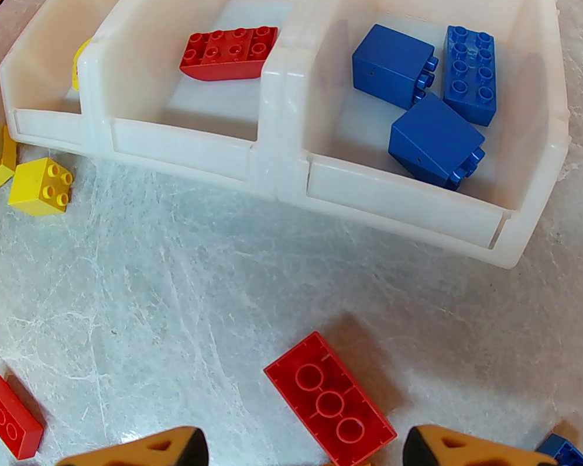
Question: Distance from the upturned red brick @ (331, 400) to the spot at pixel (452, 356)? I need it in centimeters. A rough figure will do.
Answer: Approximately 7cm

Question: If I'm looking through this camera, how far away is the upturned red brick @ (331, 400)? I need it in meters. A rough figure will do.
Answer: Approximately 0.17m

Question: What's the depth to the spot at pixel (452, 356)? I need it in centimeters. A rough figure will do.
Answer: Approximately 18cm

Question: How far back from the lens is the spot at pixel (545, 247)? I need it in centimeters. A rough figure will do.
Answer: Approximately 19cm

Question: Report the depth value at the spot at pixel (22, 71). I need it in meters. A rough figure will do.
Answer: Approximately 0.23m

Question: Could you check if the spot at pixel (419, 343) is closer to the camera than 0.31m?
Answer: Yes

